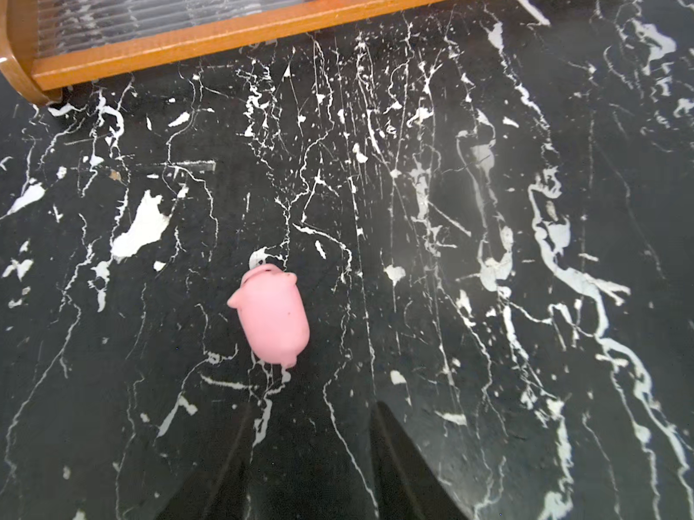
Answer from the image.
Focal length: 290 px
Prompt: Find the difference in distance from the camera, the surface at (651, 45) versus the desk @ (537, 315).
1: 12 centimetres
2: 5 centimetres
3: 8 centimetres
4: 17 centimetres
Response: 3

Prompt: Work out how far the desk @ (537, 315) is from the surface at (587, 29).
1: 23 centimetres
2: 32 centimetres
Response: 1

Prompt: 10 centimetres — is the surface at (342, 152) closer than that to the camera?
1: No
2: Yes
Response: 1

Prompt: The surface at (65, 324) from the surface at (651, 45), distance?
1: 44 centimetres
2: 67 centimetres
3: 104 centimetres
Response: 1

